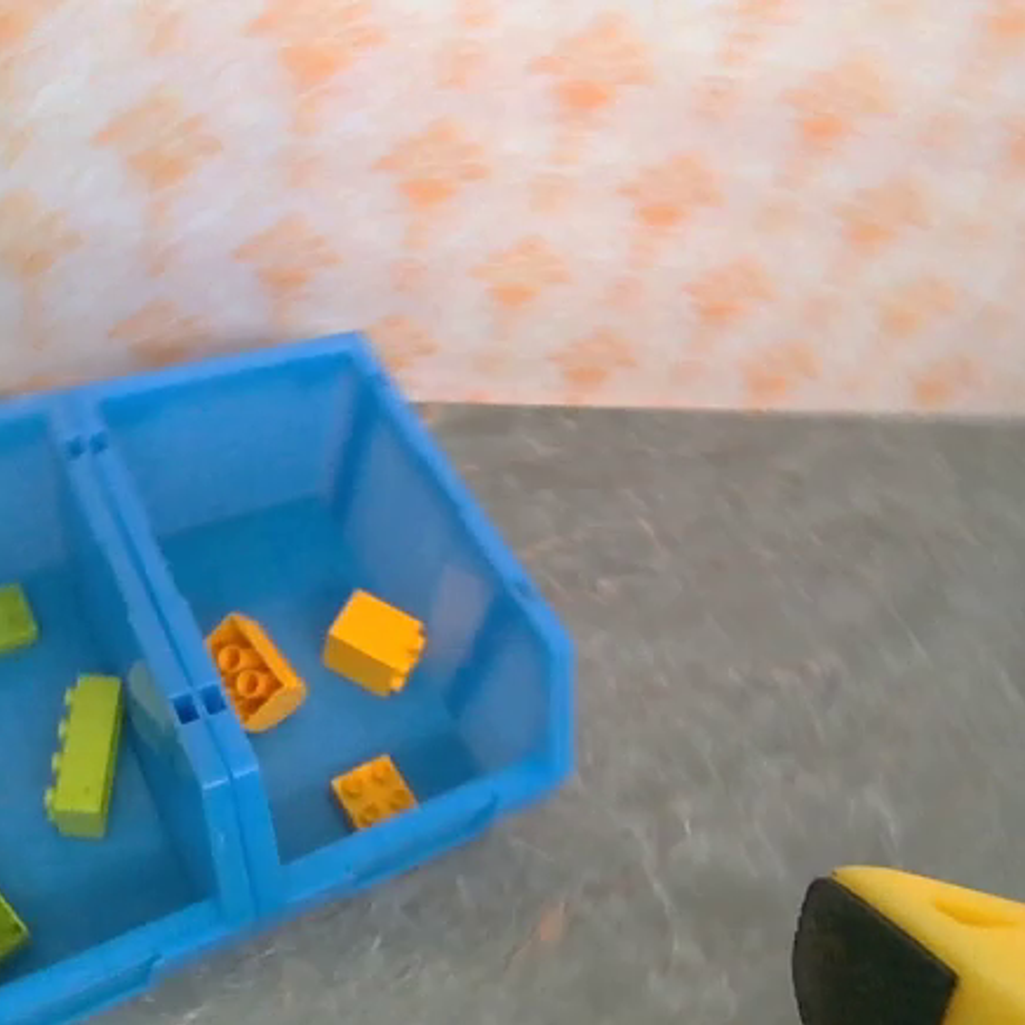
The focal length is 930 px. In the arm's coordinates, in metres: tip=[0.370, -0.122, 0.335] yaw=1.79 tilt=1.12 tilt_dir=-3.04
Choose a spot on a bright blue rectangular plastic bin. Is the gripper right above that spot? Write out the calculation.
Bright blue rectangular plastic bin: at (450, 553)
Where the gripper would land: below the image
Error right in the image ≈ 0.081 m
Error up in the image ≈ 0.243 m
Image right, in the arm's axes = (cos(yaw), sin(yaw)) = (cos(1.79), sin(1.79)) = (-0.217, 0.976)
Image up, in the arm's axes = (-sin(yaw), cos(yaw)) = (-0.976, -0.217)
Move = error right × image right + error up × image up = 0.081 × (-0.217, 0.976) + 0.243 × (-0.976, -0.217) = (-0.255, 0.026) m
New position = tip + move = (0.370, -0.122) + (-0.255, 0.026) = (0.115, -0.096) m
Length of the move = √((-0.255)² + 0.026²) = 0.256 m
Lined up (within 0.02 m)? 0.256 ≥ 0.02, so no
